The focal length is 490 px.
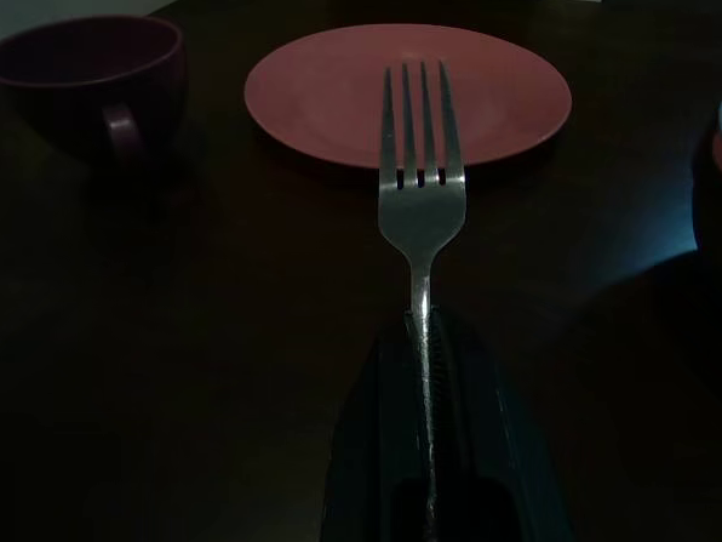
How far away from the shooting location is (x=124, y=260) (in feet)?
0.760

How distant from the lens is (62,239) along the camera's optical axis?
0.243 meters

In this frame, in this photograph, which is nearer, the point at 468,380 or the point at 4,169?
the point at 468,380

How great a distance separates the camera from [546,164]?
0.288 m

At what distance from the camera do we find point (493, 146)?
27.8 centimetres

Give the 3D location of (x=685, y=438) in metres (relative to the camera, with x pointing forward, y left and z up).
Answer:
(0.165, -0.109, -0.056)

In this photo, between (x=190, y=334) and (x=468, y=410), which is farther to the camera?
(x=190, y=334)

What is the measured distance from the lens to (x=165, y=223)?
0.251m

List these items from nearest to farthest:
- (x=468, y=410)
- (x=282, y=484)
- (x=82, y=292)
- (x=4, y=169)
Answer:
1. (x=468, y=410)
2. (x=282, y=484)
3. (x=82, y=292)
4. (x=4, y=169)

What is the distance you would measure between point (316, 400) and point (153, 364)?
0.213 ft

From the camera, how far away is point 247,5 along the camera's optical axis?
0.529 meters

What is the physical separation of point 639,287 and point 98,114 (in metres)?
0.255

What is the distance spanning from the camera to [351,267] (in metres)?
0.223

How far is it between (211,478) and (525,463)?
0.390 feet

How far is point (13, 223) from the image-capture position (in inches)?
9.93

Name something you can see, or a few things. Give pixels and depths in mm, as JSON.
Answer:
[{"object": "plate", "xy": [339, 96], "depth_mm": 343}, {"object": "fork", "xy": [422, 187], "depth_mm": 126}]

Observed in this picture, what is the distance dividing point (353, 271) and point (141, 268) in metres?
0.098

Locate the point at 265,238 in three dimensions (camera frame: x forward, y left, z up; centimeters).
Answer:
(23.9, 4.6, 1.6)
